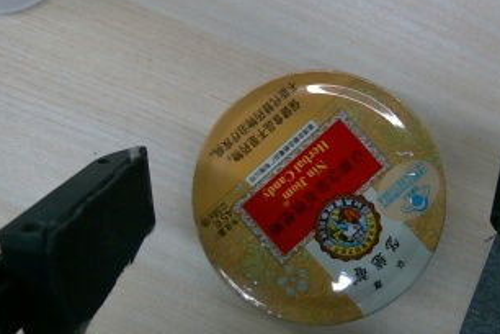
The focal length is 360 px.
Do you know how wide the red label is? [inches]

0.6 inches.

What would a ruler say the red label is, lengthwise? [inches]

1.4 inches.

